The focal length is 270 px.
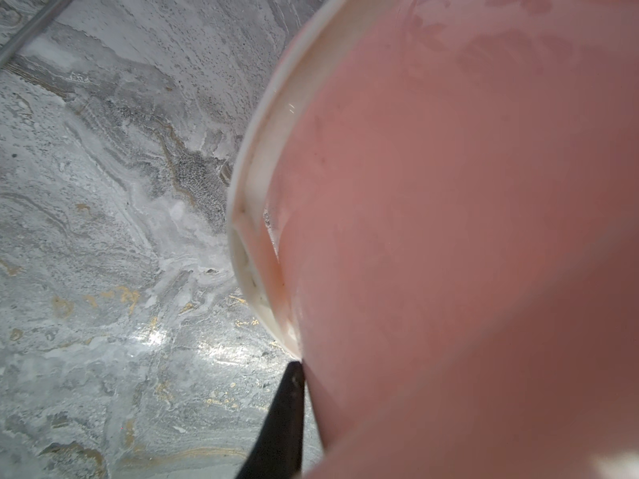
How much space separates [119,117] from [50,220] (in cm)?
8.5

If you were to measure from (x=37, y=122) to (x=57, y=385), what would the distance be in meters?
0.18

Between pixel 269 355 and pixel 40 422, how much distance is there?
173 millimetres

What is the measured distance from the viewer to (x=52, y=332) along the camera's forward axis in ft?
0.67

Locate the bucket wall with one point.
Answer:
(483, 207)

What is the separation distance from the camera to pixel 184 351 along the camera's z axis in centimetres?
23.2

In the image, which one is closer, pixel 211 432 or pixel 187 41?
pixel 187 41

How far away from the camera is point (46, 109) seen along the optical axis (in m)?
0.18

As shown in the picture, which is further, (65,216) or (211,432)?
(211,432)

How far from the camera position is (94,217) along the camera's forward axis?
7.93 inches

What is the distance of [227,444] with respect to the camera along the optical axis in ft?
0.83

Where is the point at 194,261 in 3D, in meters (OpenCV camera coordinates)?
(-0.103, 0.017, 0.225)

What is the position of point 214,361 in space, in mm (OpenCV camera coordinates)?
(-92, 99, 240)

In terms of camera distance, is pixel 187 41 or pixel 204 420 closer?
pixel 187 41

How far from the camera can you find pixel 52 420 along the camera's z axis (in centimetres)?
21.3

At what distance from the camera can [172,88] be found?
0.20 metres

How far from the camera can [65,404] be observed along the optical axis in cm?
21.4

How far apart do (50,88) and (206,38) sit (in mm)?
111
